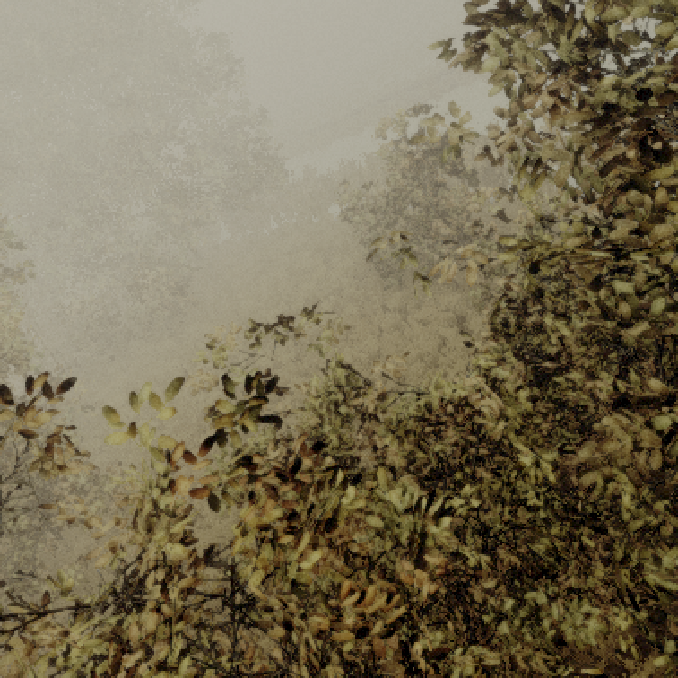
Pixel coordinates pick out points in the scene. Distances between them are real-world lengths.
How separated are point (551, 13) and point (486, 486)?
377 centimetres

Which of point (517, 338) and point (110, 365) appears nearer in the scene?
point (517, 338)

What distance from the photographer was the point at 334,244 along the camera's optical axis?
20303 millimetres

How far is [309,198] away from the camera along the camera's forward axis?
23841 mm

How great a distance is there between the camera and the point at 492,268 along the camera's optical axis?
9.39 metres

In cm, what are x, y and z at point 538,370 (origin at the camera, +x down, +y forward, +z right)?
(24, 561, 186)

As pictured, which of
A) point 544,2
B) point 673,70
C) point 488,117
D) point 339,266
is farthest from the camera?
point 488,117

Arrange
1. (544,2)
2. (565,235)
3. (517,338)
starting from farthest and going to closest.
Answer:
(517,338), (544,2), (565,235)

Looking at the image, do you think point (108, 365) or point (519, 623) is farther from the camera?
point (108, 365)

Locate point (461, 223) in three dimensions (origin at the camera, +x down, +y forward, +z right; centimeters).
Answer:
(-268, 1283, 274)

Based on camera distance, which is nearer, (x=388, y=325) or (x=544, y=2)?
(x=544, y=2)

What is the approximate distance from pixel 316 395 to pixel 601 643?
287 cm

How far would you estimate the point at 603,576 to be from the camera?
230 inches

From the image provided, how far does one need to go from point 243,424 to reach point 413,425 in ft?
9.64

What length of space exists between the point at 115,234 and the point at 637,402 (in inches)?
787

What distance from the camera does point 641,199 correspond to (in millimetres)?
2851

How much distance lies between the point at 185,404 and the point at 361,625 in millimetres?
12781

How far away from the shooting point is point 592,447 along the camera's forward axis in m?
4.33

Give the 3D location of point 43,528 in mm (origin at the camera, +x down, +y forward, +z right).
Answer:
(3122, 10076, -5036)

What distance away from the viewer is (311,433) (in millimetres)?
5855

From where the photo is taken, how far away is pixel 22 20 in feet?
59.2

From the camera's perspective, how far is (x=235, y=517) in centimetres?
1078
